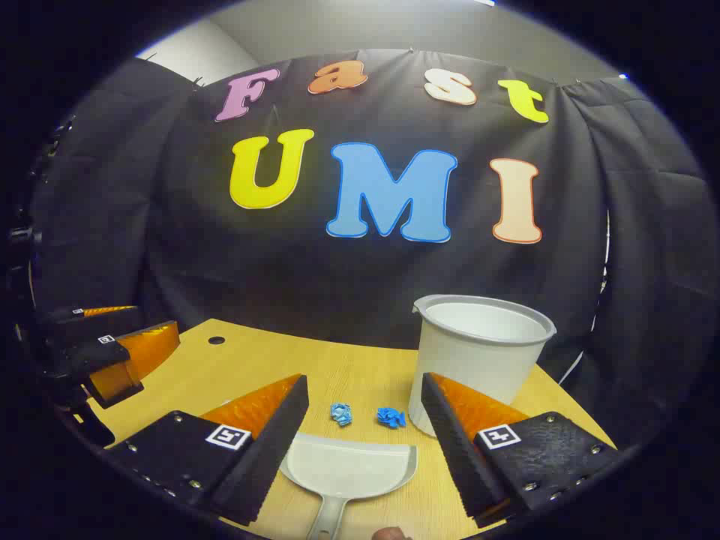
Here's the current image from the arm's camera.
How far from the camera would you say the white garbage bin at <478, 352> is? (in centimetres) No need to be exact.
24
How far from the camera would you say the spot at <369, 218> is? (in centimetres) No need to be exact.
64
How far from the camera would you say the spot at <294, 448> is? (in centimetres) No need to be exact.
26
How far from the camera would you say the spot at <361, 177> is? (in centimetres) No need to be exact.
63
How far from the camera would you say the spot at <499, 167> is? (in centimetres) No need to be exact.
58
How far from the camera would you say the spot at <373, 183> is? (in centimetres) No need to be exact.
63
